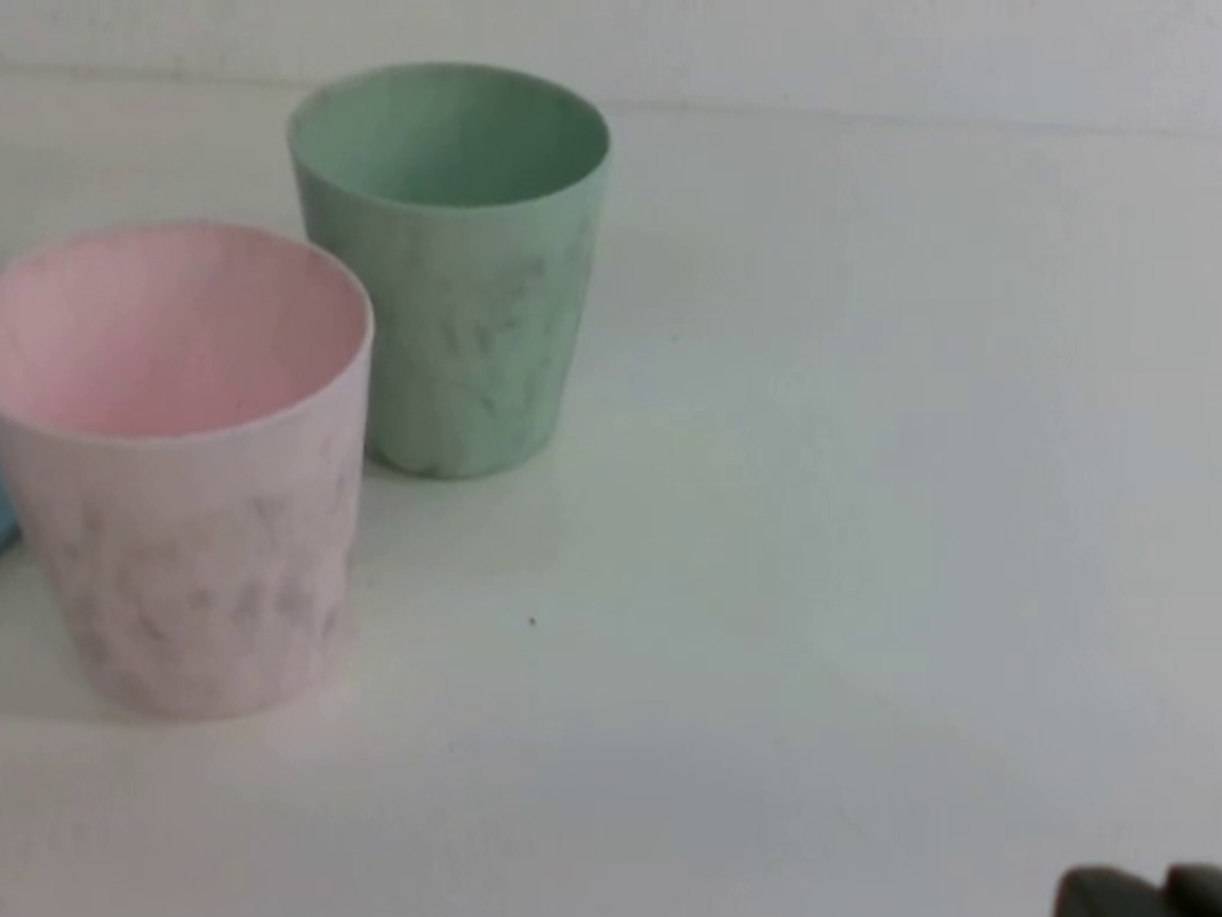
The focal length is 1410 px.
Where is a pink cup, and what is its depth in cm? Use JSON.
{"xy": [176, 456], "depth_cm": 25.0}
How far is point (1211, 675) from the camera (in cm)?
35.3
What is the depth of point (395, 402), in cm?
36.3
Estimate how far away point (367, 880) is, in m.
0.288
